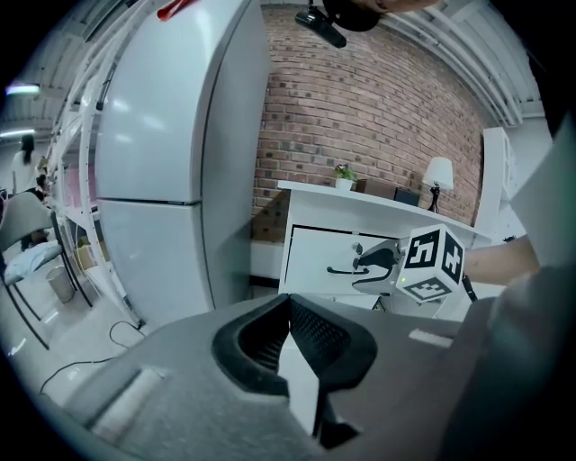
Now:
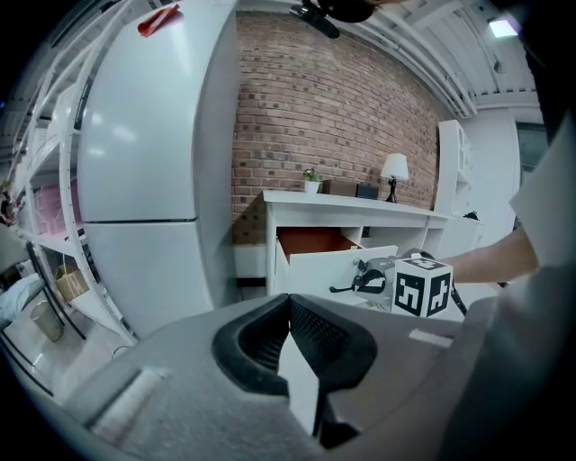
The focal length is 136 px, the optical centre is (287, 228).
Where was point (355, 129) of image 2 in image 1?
[396, 126]
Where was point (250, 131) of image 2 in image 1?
[279, 121]
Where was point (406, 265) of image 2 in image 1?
moved
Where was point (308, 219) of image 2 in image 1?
[334, 220]
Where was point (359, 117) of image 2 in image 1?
[400, 113]
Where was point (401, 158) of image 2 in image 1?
[447, 162]
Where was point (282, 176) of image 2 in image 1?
[311, 171]
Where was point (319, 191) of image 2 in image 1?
[351, 189]
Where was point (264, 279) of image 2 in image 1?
[278, 280]
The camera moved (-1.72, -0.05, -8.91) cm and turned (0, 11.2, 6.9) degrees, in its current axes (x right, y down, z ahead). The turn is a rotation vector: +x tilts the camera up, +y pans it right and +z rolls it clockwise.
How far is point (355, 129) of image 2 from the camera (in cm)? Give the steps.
Same point in image 1: (396, 126)
Lens distortion: too large to triangulate
Depth ≈ 86.4 cm
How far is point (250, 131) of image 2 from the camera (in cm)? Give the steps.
Same point in image 1: (279, 121)
Lens distortion: too large to triangulate
Depth ≈ 75.3 cm
